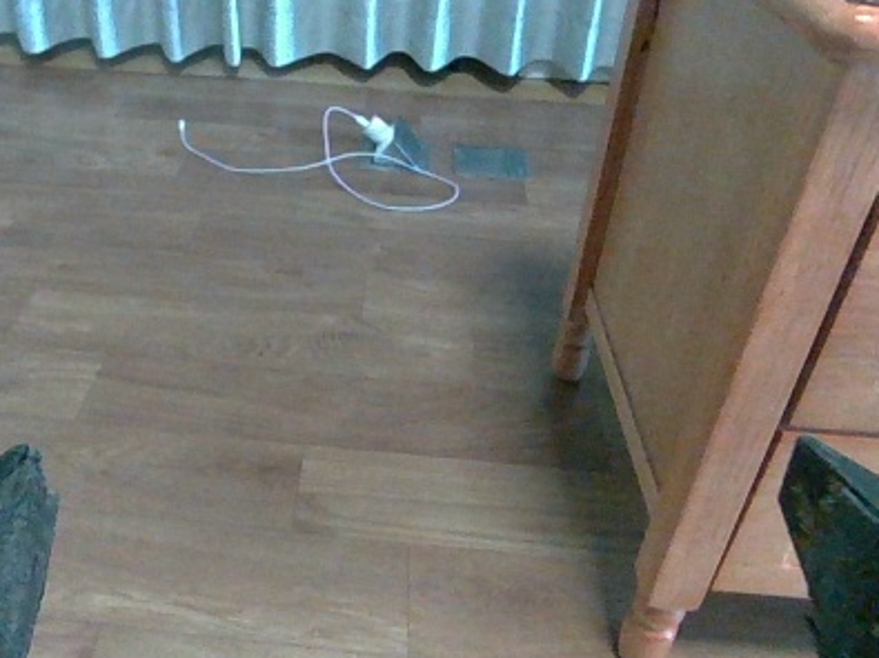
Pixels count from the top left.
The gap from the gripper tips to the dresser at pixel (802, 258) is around 431mm.
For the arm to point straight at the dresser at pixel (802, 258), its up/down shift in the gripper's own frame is 139mm down.
